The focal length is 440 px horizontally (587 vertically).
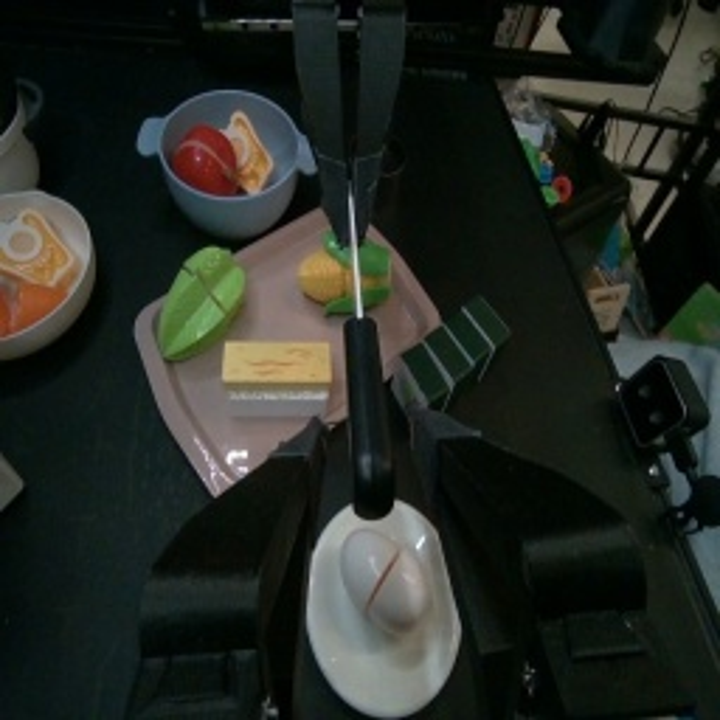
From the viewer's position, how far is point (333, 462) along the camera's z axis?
1.215ft

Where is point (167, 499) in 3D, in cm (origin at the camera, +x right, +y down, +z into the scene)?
(-15.2, 8.0, 34.3)

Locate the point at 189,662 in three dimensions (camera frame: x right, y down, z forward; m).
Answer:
(-0.027, 0.035, 0.069)

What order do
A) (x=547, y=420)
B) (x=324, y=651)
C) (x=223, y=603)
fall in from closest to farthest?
1. (x=223, y=603)
2. (x=324, y=651)
3. (x=547, y=420)

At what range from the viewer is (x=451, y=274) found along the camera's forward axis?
489 millimetres

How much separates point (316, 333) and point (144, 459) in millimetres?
170

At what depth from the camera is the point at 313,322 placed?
43.1 cm

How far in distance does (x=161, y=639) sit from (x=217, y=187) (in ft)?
1.429

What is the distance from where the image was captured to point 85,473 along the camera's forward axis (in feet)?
1.125

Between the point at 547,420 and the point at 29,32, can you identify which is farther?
the point at 29,32

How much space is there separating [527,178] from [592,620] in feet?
1.927

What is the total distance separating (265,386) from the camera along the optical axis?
1.186ft

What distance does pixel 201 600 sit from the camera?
6.9 cm

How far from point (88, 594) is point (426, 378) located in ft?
0.915

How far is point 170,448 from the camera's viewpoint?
36.1cm

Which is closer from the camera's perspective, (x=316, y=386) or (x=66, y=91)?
(x=316, y=386)

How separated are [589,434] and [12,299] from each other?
528mm

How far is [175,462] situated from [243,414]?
0.060 meters

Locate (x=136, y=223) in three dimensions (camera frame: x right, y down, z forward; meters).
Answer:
(-0.238, -0.111, 0.463)

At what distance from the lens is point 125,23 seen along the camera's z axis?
60.6 centimetres

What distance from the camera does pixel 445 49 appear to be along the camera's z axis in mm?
673

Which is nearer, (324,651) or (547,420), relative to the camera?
(324,651)

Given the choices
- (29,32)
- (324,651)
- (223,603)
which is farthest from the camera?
(29,32)
